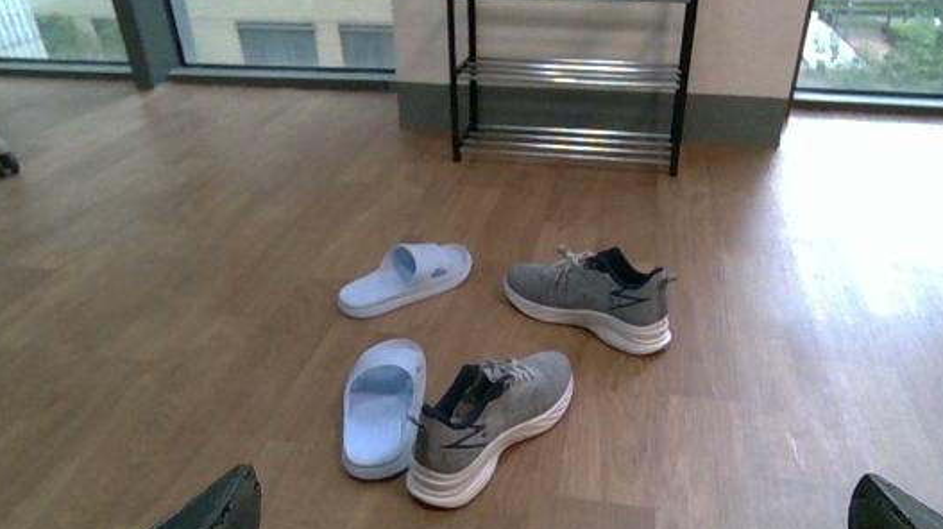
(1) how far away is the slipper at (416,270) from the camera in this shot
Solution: 107.7 cm.
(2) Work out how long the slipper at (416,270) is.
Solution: I'd say 21.4 cm.
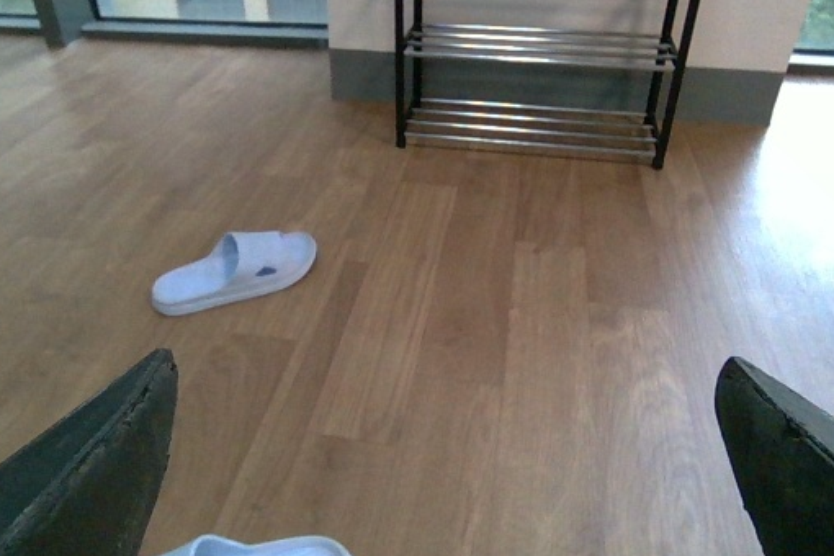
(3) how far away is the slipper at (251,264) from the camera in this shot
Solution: 91.4 cm.
